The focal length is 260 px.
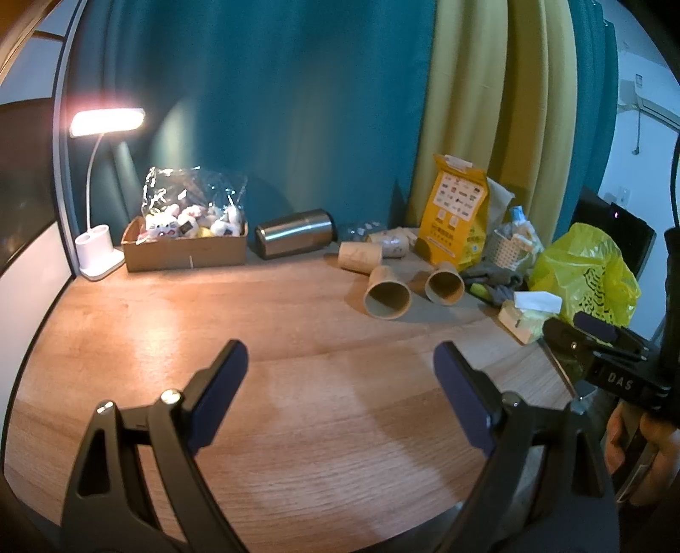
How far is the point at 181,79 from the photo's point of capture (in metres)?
0.32

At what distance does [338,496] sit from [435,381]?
0.655 ft

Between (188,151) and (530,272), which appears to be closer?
(188,151)

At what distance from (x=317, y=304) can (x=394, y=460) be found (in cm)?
27.0

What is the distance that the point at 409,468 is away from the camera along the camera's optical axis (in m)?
0.21

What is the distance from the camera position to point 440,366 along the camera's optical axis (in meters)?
0.11

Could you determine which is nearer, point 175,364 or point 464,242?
point 175,364

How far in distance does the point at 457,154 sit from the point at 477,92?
0.20 meters

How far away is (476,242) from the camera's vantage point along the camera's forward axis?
54.0 centimetres

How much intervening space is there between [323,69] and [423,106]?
0.28m

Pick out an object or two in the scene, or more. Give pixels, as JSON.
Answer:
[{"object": "lit lamp", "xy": [106, 123]}]

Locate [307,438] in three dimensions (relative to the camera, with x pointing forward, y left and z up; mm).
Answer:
(229, 31, -168)

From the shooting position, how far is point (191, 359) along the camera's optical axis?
0.28 m

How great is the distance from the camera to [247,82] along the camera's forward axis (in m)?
0.38

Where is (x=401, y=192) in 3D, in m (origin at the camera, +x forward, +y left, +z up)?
(0.674, -0.173, 0.227)

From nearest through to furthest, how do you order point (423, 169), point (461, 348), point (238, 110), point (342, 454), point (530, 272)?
point (342, 454)
point (461, 348)
point (238, 110)
point (530, 272)
point (423, 169)

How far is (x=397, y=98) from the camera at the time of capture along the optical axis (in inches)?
19.76

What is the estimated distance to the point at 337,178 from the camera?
1.913 ft
